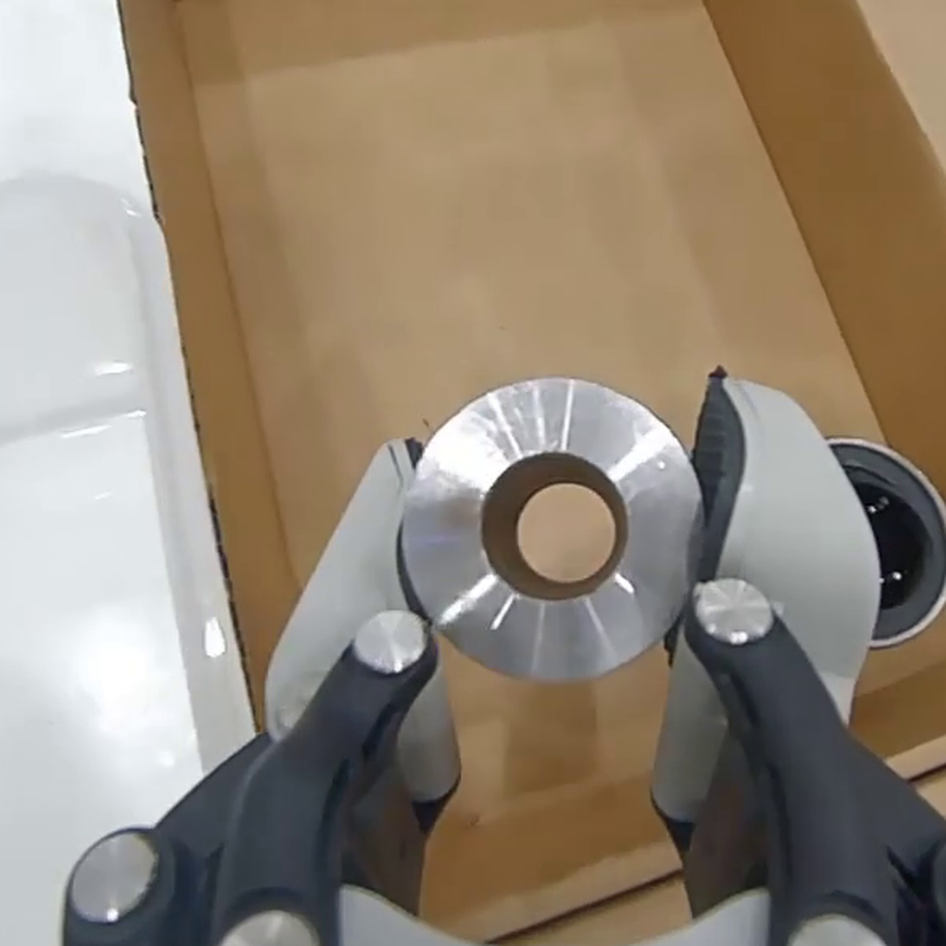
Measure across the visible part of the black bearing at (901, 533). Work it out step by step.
Physical span ≈ 4.5 cm
Edges: (884, 447), (921, 629)
Span in the image = √((921 − 884)² + (629 − 447)²) = 186 px
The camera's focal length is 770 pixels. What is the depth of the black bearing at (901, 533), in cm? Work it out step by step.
Depth = focal length × physical span ÷ span in the image = 770 × 4.5 ÷ 186 = 18.6 cm
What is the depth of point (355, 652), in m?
0.088
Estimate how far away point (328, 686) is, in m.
0.085
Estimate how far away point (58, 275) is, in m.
0.174
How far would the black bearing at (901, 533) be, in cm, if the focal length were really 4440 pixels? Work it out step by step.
Depth = focal length × physical span ÷ span in the image = 4440 × 4.5 ÷ 186 = 107.4 cm
